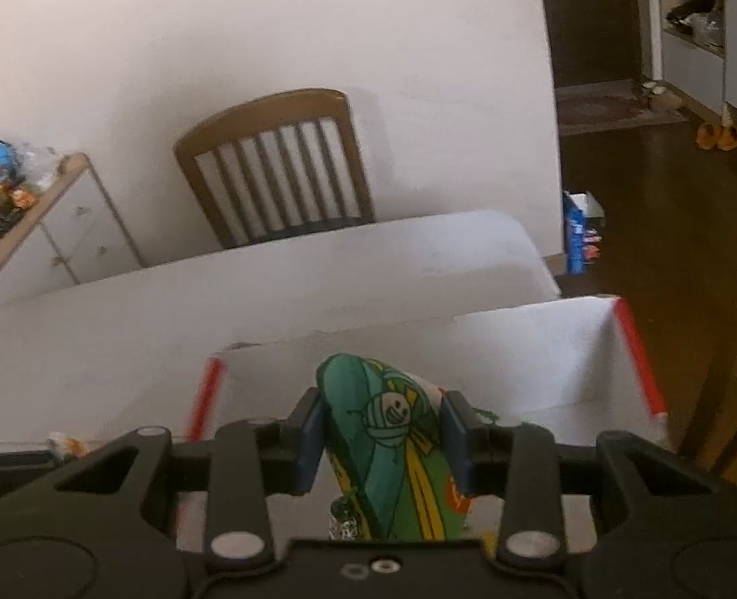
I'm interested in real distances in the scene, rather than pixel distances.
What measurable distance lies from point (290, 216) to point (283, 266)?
30.77 inches

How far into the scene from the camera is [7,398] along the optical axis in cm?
55.1

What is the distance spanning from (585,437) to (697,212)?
5.732ft

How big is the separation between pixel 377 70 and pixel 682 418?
1162 millimetres

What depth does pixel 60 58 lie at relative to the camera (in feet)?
3.429

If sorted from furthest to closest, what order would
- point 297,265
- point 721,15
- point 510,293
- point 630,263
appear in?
point 721,15 → point 630,263 → point 297,265 → point 510,293

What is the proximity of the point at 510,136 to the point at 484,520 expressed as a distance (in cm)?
115.7

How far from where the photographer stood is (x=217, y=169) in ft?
4.063

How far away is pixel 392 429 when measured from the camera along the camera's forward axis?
13.2cm

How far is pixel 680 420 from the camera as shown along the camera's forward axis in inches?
41.80

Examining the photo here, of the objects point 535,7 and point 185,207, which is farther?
point 185,207

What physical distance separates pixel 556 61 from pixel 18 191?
2.645 meters

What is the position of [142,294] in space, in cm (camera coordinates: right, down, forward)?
(-31.4, -0.5, 64.6)

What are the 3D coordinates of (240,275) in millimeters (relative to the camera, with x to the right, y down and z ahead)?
(-160, -29, 613)

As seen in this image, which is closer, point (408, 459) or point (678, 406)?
point (408, 459)

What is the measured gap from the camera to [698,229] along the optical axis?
1.550 m

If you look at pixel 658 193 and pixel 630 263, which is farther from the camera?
pixel 658 193

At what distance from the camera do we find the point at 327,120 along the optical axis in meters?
1.173

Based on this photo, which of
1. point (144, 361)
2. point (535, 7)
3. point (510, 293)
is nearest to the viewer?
point (510, 293)

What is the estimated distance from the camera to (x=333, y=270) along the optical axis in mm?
569

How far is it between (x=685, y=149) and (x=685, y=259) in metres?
0.852

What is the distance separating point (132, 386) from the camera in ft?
1.674

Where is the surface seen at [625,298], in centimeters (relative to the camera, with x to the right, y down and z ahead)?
(80.1, -0.1, 142.0)
